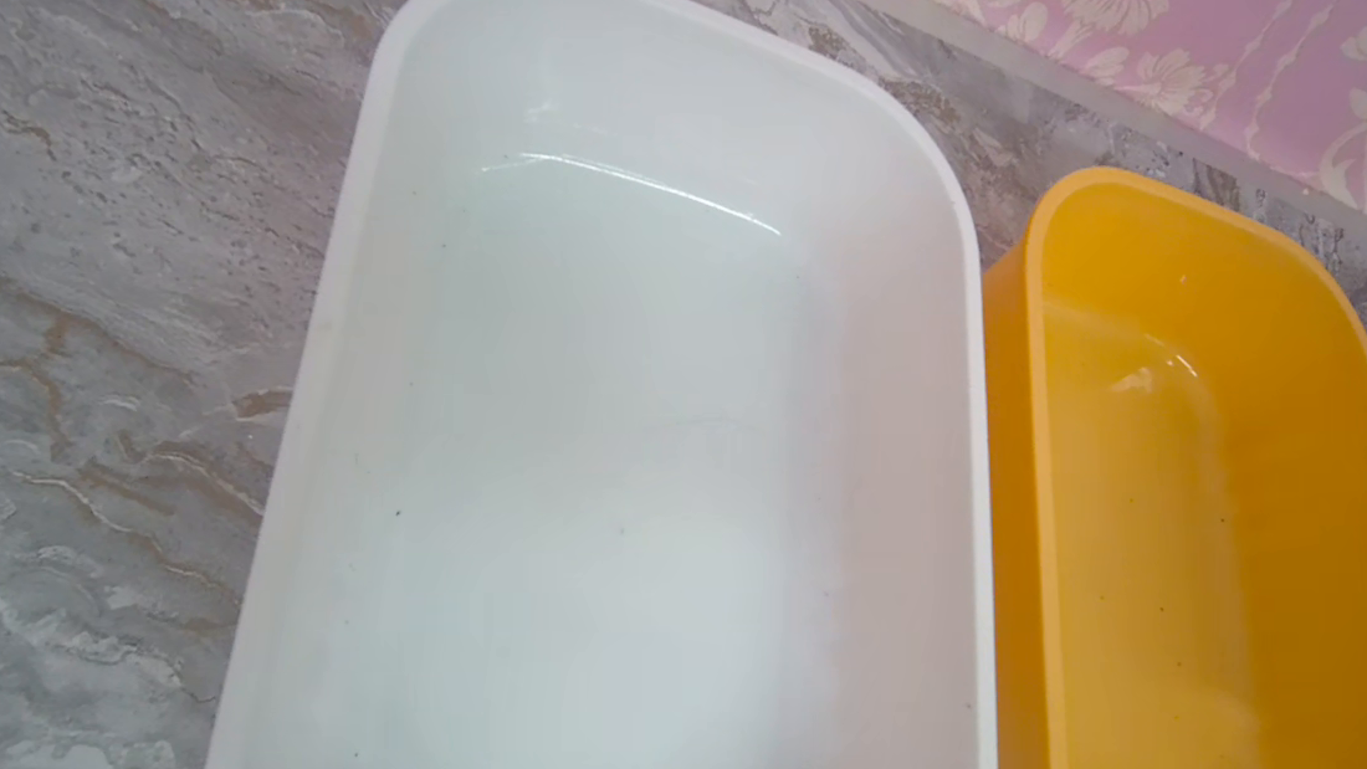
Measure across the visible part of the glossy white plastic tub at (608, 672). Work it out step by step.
Actual size ≈ 16.1 cm
Opposite edges: (265, 516), (992, 688)
Size in the image = √((992 - 265)² + (688 - 516)²) = 747 px
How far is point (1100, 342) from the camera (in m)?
0.341
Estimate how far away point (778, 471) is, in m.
0.269
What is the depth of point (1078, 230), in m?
0.294
